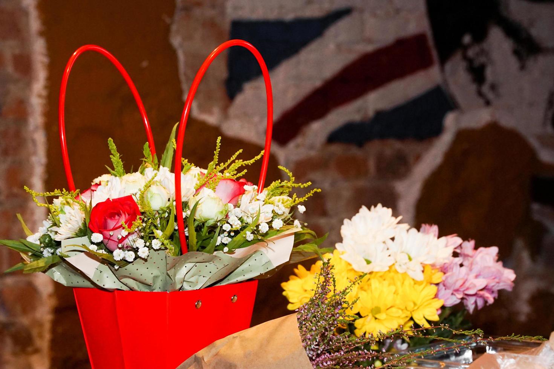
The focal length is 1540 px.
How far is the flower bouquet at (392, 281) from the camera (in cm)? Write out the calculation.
Edge pixels: (281, 286), (515, 275)
Real size: about 25.7 cm
Apparent size = sqrt((515 - 281)^2 + (286 - 275)^2) = 234 px
Distance from the camera = focal length * real size / apparent size = 1540 * 25.7 / 234 = 169.1 cm
